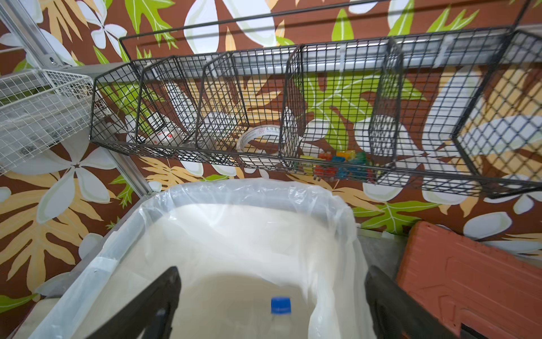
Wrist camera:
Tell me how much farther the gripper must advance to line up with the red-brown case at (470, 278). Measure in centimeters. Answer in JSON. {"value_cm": 15.0}
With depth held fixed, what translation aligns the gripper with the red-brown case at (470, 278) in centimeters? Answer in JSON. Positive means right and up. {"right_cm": 35.2, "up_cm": -22.3}
